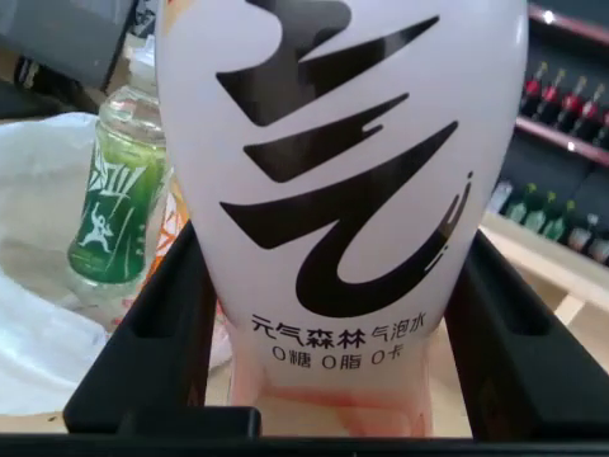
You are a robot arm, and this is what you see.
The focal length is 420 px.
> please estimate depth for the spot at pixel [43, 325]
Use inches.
Approx. 11.7in
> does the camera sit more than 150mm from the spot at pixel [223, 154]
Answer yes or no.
No
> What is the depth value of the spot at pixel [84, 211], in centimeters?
Approx. 36.4cm
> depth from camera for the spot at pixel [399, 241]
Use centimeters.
Approx. 7.4cm
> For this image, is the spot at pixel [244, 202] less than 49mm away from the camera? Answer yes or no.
No
